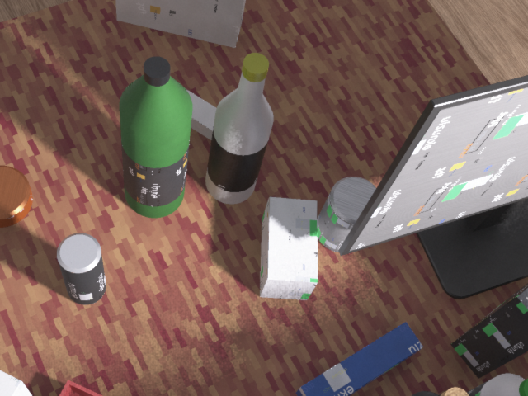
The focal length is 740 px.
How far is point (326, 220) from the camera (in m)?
1.049
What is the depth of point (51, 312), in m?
1.003
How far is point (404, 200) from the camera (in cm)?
84.7
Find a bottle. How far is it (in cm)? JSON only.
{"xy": [155, 140], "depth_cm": 88.5}
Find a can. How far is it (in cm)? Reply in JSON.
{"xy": [342, 210], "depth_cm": 100.9}
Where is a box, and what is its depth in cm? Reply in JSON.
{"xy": [289, 248], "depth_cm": 100.9}
